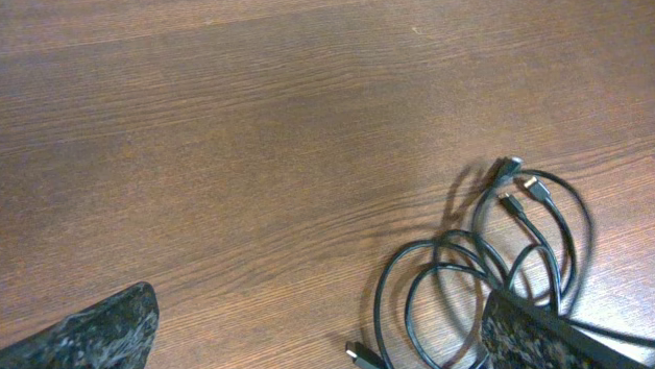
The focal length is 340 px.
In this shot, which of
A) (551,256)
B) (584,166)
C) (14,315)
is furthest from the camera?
(584,166)

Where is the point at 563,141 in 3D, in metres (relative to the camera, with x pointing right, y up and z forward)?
(0.274, 0.050, 0.390)

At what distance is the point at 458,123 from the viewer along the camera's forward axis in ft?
1.237

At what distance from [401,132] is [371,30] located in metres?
0.131

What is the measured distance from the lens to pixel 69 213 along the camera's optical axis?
29.6cm

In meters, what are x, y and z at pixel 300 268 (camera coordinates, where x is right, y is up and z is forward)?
(-0.024, -0.077, 0.311)

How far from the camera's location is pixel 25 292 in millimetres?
275

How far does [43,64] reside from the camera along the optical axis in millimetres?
330

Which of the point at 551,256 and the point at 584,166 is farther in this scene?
the point at 584,166

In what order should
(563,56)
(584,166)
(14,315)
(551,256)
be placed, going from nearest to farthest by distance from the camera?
(14,315) < (551,256) < (584,166) < (563,56)

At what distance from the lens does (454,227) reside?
342mm

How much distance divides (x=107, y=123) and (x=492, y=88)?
16.37 inches

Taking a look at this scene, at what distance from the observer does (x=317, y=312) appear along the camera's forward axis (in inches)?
11.90

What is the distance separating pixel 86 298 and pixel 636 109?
2.075 ft

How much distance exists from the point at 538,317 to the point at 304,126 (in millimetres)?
297

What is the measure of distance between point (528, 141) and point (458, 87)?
100 mm

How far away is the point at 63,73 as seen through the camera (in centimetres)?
33.0

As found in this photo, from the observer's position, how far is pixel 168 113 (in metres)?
0.334

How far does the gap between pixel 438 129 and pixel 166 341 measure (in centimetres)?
33.2

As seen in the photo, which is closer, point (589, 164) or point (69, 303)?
point (69, 303)

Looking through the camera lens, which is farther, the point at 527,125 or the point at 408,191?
the point at 527,125

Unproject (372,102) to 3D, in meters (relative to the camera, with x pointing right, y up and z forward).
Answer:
(0.049, 0.089, 0.369)

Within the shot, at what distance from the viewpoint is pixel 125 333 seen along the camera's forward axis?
0.258 feet
